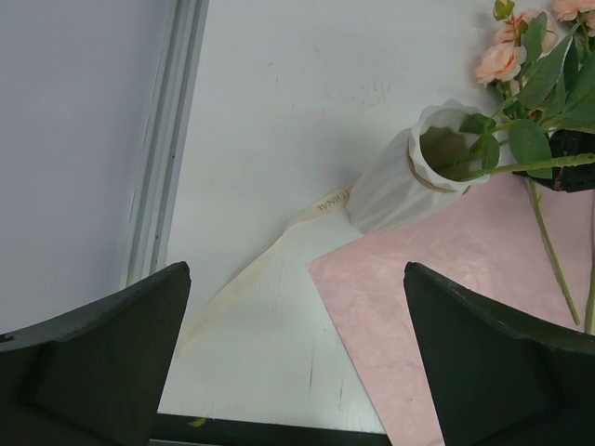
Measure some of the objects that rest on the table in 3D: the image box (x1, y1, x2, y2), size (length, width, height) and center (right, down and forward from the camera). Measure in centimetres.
1. white vase: [346, 100, 489, 233], [7.4, 6.9, 23.8], [10.1, -3.3, 38.6] cm

